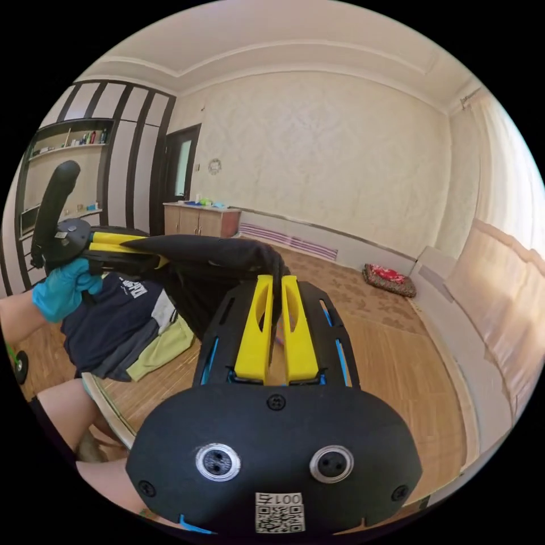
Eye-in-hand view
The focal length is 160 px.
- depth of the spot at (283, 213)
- Around 177.3 cm.
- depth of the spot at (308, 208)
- Around 166.0 cm.
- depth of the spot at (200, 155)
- Around 181.2 cm.
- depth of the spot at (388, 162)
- Around 116.4 cm.
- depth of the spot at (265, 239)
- Around 192.5 cm.
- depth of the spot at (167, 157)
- Around 204.2 cm.
